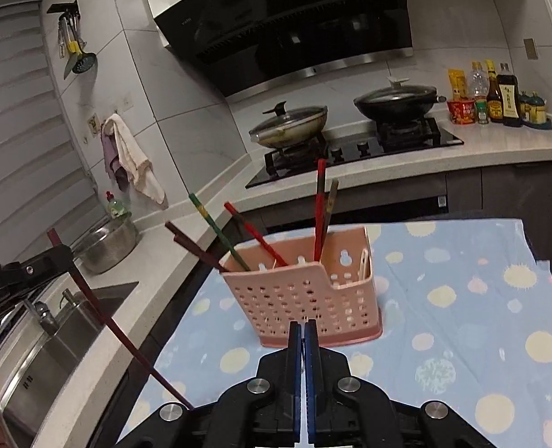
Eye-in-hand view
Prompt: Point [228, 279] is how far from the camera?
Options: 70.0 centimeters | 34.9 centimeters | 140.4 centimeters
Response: 34.9 centimeters

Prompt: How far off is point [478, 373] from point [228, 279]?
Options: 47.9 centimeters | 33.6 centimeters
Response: 33.6 centimeters

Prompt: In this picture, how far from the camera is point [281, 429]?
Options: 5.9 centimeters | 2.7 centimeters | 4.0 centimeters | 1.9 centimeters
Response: 5.9 centimeters

